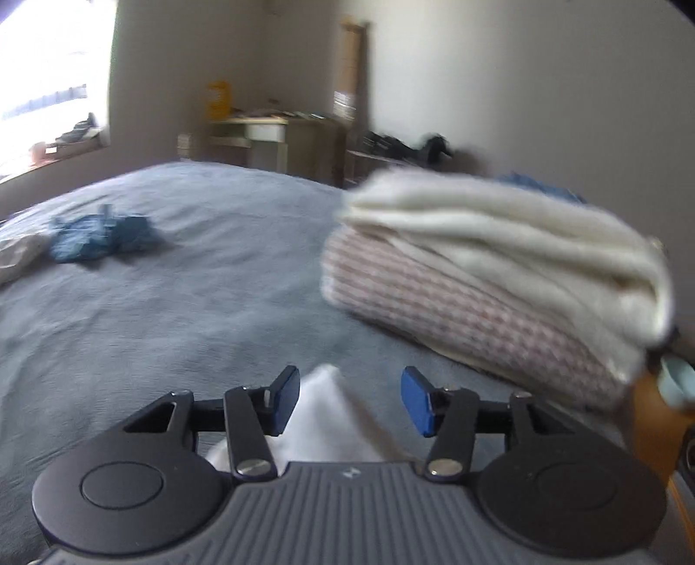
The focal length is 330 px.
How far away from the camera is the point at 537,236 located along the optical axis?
19.5cm

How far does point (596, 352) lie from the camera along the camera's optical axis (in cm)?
20.5

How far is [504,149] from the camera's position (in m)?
1.34

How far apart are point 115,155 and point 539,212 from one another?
2.21 meters

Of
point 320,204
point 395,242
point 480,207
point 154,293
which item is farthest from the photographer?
point 320,204

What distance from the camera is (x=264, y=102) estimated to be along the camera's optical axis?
2013 mm

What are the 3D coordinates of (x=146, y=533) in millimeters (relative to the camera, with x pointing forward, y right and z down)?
(37, -36, 42)

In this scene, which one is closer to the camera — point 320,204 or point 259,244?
point 259,244

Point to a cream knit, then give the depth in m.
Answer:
(499,234), 0.213 m

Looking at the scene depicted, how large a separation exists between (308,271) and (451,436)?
0.38 m

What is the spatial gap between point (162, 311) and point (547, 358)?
0.40 meters

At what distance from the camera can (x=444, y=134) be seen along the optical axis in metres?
1.50

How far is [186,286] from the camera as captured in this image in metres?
0.39

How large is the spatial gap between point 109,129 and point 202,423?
220.3 cm

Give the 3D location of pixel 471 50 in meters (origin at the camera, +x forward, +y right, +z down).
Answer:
(1.184, 0.610, -1.242)

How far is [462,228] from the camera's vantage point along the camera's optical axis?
0.761 ft

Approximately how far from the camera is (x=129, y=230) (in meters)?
0.46

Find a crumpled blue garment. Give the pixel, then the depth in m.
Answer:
[100, 237], 0.437 m

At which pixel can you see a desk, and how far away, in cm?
(269, 139), 160.6 cm

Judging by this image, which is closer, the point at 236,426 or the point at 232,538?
the point at 232,538

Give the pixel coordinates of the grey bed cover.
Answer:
[173, 304]
